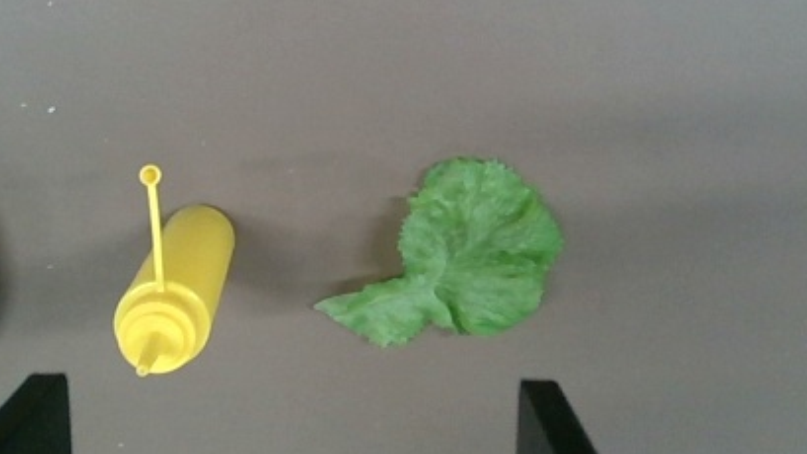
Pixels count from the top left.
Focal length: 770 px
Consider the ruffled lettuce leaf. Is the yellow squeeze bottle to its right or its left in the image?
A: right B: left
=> B
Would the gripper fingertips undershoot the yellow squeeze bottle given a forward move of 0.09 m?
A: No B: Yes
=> B
